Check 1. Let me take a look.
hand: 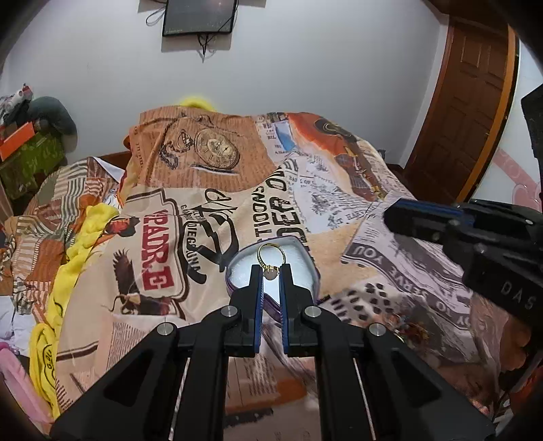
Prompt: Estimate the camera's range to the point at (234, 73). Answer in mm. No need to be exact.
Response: 1039 mm.

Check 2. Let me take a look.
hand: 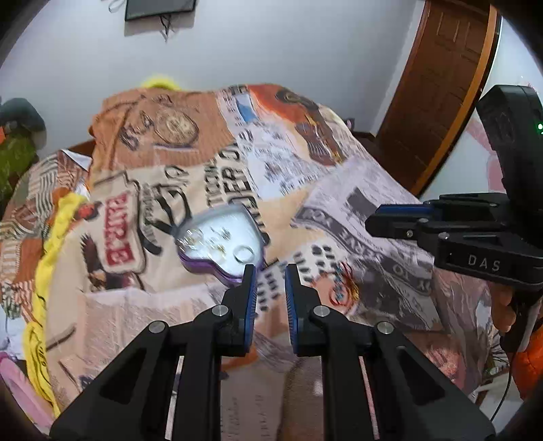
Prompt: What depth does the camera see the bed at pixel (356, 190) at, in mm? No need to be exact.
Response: It's roughly 326 mm from the lens.

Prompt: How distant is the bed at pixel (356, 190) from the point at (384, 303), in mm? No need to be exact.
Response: Around 199 mm.

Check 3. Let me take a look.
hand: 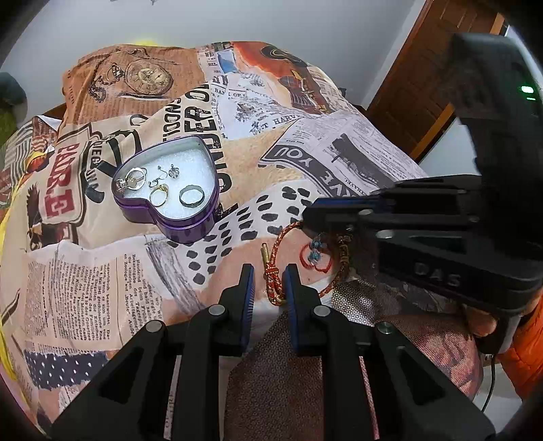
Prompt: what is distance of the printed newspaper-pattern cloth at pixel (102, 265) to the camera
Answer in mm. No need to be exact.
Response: Roughly 127 mm from the viewpoint.

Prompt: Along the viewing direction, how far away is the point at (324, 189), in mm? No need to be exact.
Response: Maybe 179 mm.

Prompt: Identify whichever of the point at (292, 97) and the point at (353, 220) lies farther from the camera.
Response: The point at (292, 97), I'd say.

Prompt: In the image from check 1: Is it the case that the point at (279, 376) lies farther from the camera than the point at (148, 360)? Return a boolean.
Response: true

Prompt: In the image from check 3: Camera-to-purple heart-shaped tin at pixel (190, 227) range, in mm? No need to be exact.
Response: I'd estimate 147 mm.

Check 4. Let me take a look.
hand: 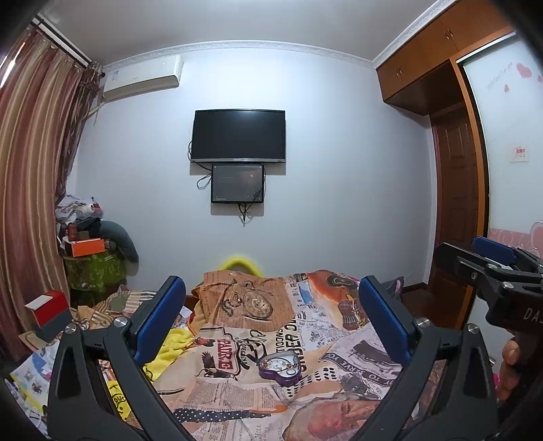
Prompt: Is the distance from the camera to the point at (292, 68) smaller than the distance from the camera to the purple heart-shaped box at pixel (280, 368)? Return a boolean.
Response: false

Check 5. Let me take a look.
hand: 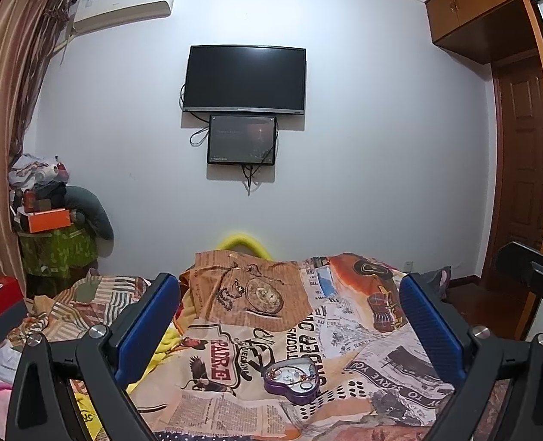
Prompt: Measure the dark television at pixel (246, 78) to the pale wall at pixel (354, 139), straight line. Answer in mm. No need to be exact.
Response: Approximately 783 mm.

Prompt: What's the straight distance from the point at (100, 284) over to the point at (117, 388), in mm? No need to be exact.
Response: approx 1212 mm

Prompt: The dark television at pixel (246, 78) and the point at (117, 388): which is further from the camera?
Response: the dark television at pixel (246, 78)

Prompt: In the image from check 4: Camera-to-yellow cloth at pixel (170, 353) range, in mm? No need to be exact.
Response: It's 444 mm away.

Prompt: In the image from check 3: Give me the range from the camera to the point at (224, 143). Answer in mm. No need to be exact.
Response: That's 233 mm.

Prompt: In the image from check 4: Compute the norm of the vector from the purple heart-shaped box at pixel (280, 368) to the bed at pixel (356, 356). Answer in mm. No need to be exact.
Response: About 185 mm, straight-line.

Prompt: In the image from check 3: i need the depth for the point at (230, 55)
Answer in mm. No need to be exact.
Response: I'd say 507 mm.

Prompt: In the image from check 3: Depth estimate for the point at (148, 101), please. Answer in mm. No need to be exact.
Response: It's about 329 mm away.

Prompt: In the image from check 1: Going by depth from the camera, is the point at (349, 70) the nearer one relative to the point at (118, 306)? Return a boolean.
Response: false

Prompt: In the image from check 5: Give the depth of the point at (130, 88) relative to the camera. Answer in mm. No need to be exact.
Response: It's roughly 1408 mm from the lens.

